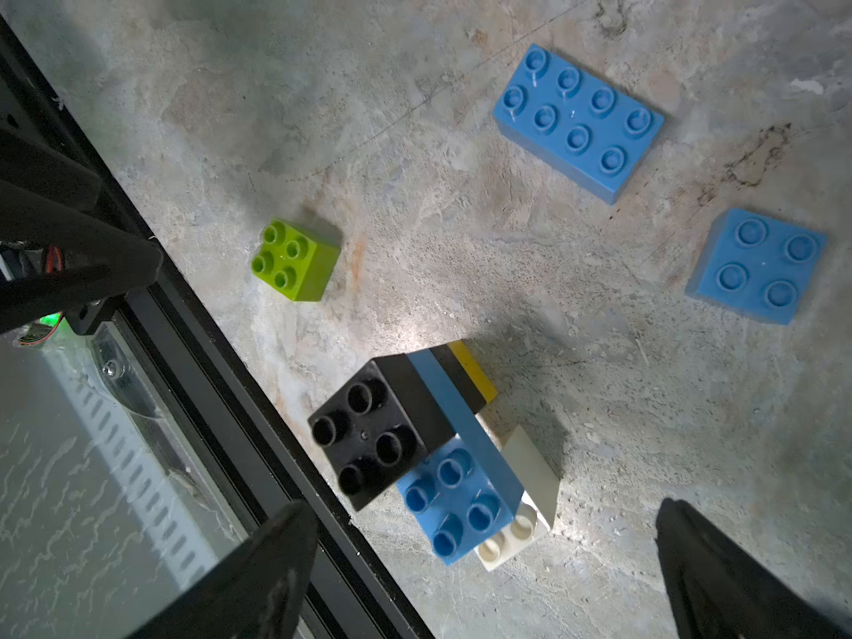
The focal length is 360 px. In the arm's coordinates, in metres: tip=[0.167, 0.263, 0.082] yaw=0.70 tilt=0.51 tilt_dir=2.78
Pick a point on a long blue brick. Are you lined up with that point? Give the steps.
Long blue brick: at (578, 122)
Spot straight below the gripper: (502, 473)
Offset right in the picture ≈ 0.024 m
Offset up in the picture ≈ 0.121 m
Picture right, in the arm's axes = (cos(yaw), sin(yaw)) = (cos(0.70), sin(0.70)) = (0.765, 0.644)
Picture up, in the arm's axes = (-sin(yaw), cos(yaw)) = (-0.644, 0.765)
Move = offset right * picture right + offset up * picture up = 0.024 * (0.765, 0.644) + 0.121 * (-0.644, 0.765) = (-0.060, 0.108) m
Goal = tip + move = (0.167, 0.263) + (-0.060, 0.108) = (0.107, 0.371) m
Distance to move = sqrt((-0.060)^2 + 0.108^2) = 0.124 m
Lined up (within 0.02 m)? 0.124 >= 0.02, so no
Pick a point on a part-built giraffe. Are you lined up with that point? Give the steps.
Part-built giraffe: at (435, 443)
Spot straight below the gripper: (502, 473)
Offset right in the picture ≈ -0.020 m
Offset up in the picture ≈ 0.013 m
Picture right, in the arm's axes = (cos(yaw), sin(yaw)) = (cos(0.70), sin(0.70)) = (0.765, 0.644)
Picture up, in the arm's axes = (-sin(yaw), cos(yaw)) = (-0.644, 0.765)
Move = offset right * picture right + offset up * picture up = -0.020 * (0.765, 0.644) + 0.013 * (-0.644, 0.765) = (-0.024, -0.003) m
Goal = tip + move = (0.167, 0.263) + (-0.024, -0.003) = (0.143, 0.260) m
Distance to move = sqrt((-0.024)^2 + (-0.003)^2) = 0.024 m
Lined up (within 0.02 m)? 0.024 >= 0.02, so no
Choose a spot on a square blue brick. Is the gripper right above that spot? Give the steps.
Square blue brick: at (756, 265)
Spot straight below the gripper: (502, 473)
Offset right in the picture ≈ 0.086 m
Offset up in the picture ≈ 0.068 m
Picture right, in the arm's axes = (cos(yaw), sin(yaw)) = (cos(0.70), sin(0.70)) = (0.765, 0.644)
Picture up, in the arm's axes = (-sin(yaw), cos(yaw)) = (-0.644, 0.765)
Move = offset right * picture right + offset up * picture up = 0.086 * (0.765, 0.644) + 0.068 * (-0.644, 0.765) = (0.022, 0.107) m
Goal = tip + move = (0.167, 0.263) + (0.022, 0.107) = (0.189, 0.370) m
Distance to move = sqrt(0.022^2 + 0.107^2) = 0.109 m
Lined up (within 0.02 m)? 0.109 >= 0.02, so no
